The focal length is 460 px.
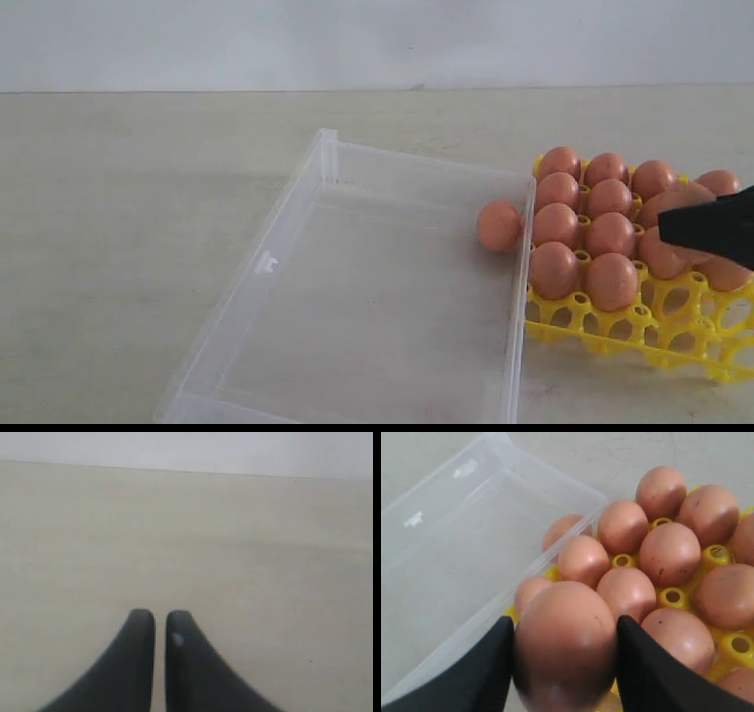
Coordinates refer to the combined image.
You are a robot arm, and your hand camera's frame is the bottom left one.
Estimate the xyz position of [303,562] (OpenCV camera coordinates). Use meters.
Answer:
(0.108, -0.009, 0.435)

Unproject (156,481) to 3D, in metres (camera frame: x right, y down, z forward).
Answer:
(-0.036, -0.109, 0.550)

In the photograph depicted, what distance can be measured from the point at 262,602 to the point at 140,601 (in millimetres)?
101

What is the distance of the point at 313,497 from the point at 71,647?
336 millimetres

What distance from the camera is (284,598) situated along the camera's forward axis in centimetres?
39.4

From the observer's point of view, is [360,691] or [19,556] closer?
[360,691]

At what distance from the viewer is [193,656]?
9.3 centimetres

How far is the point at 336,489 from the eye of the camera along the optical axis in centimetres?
55.6

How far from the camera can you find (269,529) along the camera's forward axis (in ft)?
1.57

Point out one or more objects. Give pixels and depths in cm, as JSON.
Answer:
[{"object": "bare table", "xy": [10, 566], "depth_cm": 40.6}]

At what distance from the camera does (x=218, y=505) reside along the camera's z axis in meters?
0.51

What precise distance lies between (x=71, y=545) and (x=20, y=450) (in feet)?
0.59

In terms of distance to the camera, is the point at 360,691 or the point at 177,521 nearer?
the point at 360,691

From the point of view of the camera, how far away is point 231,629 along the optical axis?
14.26 inches

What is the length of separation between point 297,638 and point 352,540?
160mm

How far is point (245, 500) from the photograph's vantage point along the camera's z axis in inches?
20.63

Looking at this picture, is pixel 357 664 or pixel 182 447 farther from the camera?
pixel 182 447

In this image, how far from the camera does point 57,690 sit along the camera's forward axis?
0.31m
